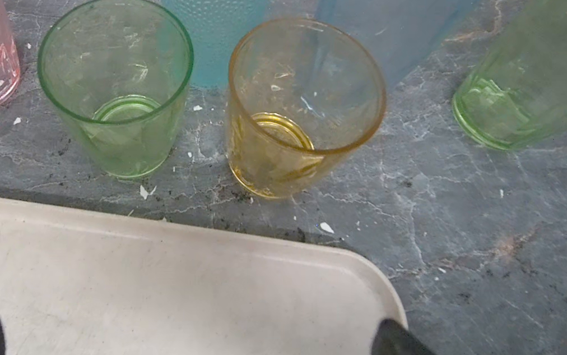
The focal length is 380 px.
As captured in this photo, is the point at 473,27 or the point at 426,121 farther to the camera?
the point at 473,27

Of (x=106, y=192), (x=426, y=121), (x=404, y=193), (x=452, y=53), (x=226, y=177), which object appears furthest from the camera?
(x=452, y=53)

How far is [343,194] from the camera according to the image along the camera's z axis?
289 mm

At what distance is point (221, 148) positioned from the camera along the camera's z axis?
278mm

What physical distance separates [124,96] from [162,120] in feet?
0.339

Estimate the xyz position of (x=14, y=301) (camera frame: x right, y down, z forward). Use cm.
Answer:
(-15.7, 7.0, 20.3)

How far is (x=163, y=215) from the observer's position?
0.248 meters

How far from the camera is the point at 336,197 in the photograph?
0.287 metres

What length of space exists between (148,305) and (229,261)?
0.055m

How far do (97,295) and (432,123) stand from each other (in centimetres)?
27.5

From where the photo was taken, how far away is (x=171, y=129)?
0.690 feet

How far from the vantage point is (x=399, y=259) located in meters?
0.282

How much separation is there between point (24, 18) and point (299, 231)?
0.281 metres

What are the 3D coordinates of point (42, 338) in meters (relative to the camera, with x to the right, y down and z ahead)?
(-0.136, 0.086, 0.202)

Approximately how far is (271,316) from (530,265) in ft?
0.587

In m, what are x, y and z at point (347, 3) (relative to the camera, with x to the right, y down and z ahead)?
(0.034, -0.090, 0.213)

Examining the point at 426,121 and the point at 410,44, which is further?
the point at 426,121

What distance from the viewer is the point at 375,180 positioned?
0.984 feet

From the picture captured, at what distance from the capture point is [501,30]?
0.399 metres

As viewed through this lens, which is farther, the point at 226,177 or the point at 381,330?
the point at 226,177

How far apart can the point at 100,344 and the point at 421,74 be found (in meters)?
0.312

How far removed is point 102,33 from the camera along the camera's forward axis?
20.5cm

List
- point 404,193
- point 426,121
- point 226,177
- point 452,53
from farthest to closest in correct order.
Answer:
point 452,53
point 426,121
point 404,193
point 226,177
